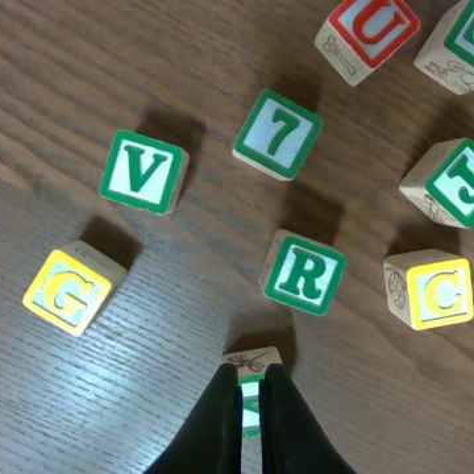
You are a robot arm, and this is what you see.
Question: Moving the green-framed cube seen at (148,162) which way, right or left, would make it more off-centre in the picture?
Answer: Left

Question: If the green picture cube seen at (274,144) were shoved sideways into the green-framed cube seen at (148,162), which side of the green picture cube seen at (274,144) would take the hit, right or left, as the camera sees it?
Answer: Left

